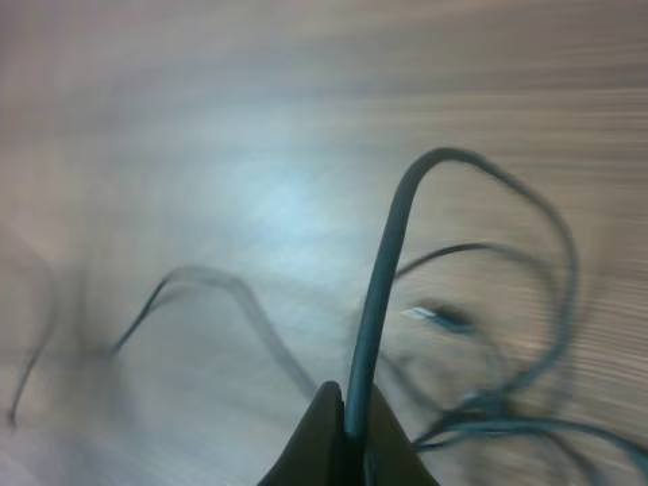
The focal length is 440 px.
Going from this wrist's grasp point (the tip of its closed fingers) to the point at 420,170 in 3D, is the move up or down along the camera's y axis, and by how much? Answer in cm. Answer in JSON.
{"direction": "up", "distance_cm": 7.9}

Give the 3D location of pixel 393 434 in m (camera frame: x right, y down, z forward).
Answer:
(0.011, 0.030, 0.067)

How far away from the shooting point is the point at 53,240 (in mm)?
457

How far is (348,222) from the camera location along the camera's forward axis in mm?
293

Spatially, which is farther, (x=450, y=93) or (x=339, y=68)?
(x=339, y=68)

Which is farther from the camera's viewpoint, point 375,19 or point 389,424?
point 375,19

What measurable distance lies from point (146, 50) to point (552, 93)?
0.36m

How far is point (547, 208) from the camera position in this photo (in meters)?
0.23

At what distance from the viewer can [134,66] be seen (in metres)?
0.43

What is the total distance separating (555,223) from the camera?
0.23 meters

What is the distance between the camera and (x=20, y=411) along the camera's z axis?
0.45 metres

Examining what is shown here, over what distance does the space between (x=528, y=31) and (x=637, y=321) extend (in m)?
0.17

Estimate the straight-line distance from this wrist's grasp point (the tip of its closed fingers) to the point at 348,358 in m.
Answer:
0.19

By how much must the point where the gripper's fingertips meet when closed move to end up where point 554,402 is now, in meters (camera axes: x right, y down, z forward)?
(0.114, 0.049, 0.125)

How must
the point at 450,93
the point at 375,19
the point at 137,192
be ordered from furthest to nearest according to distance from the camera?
the point at 137,192 > the point at 375,19 > the point at 450,93

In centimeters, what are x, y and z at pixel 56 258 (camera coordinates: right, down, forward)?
(-26.5, 1.5, 45.1)

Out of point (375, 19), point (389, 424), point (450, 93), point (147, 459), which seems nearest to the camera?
point (389, 424)

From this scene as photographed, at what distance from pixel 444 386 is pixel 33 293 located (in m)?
0.42

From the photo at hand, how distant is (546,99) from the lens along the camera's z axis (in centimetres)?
24.0

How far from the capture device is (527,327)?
230mm

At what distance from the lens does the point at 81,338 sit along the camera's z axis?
0.41 m

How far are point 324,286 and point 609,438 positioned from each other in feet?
0.59

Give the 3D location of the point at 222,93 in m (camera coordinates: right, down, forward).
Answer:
(-0.084, -0.124, 0.368)

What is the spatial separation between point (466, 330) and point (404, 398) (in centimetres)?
5.6

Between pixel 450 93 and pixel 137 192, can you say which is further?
pixel 137 192

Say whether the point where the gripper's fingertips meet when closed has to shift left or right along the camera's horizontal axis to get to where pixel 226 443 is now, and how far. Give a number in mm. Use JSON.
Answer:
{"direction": "left", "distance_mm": 76}

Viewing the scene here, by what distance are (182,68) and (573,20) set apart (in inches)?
12.24
